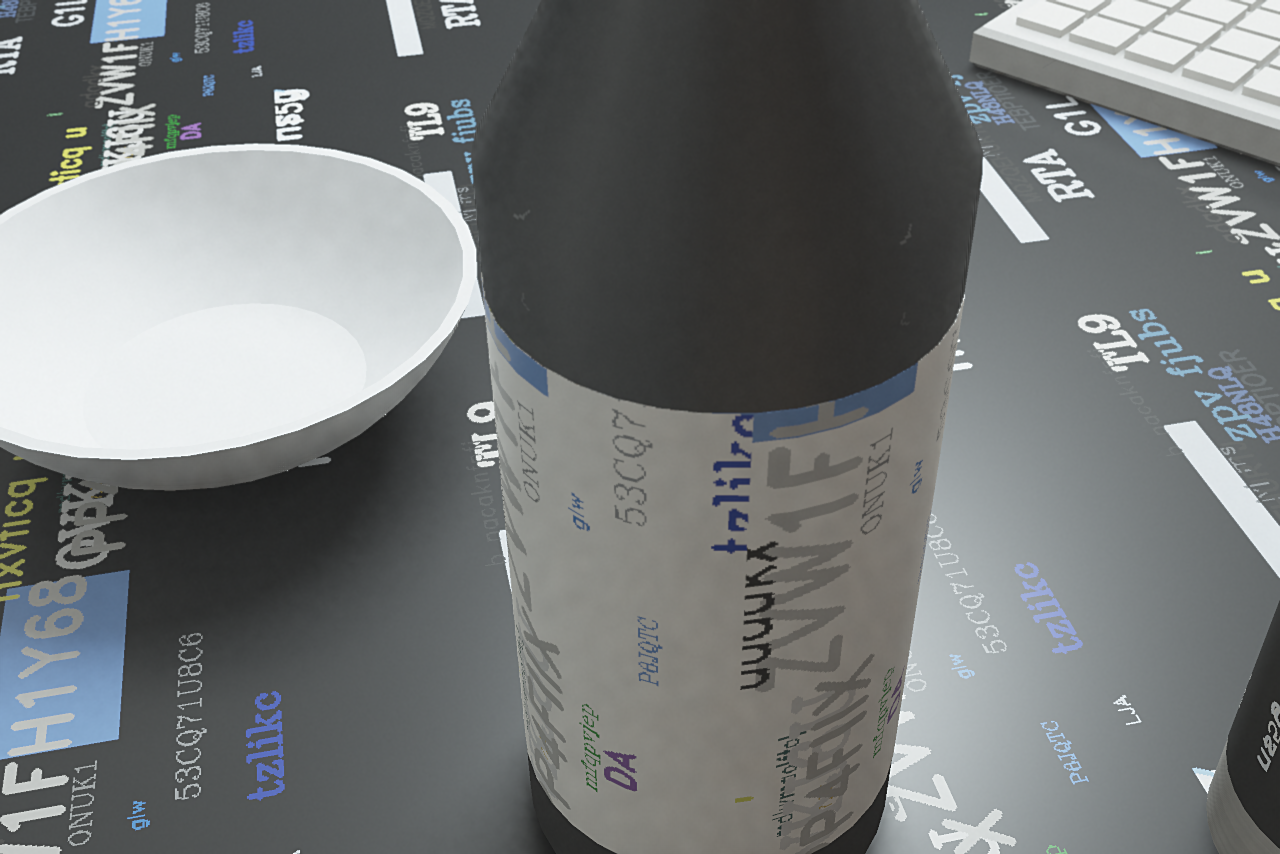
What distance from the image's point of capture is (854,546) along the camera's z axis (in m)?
0.197

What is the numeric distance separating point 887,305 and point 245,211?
0.829 ft

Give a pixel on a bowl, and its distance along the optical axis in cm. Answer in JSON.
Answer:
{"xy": [220, 312], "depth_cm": 37.8}

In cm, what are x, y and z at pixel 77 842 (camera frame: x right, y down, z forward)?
(-9.9, 7.3, 26.1)

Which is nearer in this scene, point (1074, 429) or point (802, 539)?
point (802, 539)

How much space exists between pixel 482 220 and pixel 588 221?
0.87 inches

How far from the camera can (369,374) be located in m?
0.357

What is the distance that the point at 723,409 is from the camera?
0.176 m

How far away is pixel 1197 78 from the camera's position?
0.448 meters

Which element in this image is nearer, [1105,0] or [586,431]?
[586,431]

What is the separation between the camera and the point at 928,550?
0.315m

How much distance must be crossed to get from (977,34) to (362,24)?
21.0 cm

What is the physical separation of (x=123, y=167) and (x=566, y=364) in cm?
23.8

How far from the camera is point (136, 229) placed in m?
0.378

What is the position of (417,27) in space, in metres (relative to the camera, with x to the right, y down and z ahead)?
(-0.077, -0.139, 0.516)

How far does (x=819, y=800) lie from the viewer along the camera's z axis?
9.12 inches

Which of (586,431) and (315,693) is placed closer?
(586,431)

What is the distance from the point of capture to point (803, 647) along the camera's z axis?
20.6 cm
